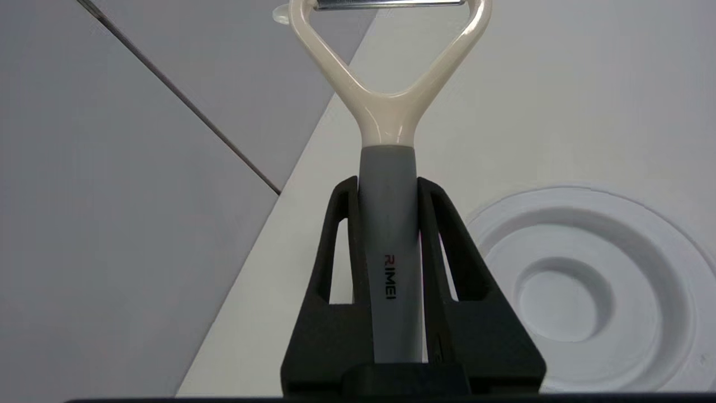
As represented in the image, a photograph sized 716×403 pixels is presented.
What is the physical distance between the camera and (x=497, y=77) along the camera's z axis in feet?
0.938

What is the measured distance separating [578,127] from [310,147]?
0.691ft

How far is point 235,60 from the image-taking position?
251 millimetres

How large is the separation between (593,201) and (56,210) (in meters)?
0.252

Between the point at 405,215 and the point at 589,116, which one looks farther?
the point at 589,116

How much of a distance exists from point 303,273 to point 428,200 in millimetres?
165

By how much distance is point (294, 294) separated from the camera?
248mm

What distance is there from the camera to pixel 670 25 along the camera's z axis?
0.813 ft

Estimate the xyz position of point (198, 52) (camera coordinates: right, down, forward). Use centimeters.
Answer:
(-10.4, -9.7, 22.7)

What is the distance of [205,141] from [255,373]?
154 millimetres

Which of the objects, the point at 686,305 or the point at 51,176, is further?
the point at 51,176

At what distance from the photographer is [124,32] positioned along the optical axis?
19.0cm

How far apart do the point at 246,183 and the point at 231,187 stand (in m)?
0.015

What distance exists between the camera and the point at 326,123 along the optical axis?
33.8 cm

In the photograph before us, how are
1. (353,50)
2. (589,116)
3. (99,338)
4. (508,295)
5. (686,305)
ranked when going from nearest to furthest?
(686,305), (508,295), (99,338), (589,116), (353,50)

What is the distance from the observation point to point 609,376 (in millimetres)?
134

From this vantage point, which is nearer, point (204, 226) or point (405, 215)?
point (405, 215)

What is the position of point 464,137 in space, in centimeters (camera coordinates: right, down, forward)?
(7.4, -5.0, 26.5)

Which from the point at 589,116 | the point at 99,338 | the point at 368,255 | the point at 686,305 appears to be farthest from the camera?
the point at 589,116

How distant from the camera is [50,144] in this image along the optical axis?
16.8 centimetres

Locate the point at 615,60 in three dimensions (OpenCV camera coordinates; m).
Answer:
(0.176, -0.102, 0.250)

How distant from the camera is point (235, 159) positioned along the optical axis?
0.262m

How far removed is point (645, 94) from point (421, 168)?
149mm
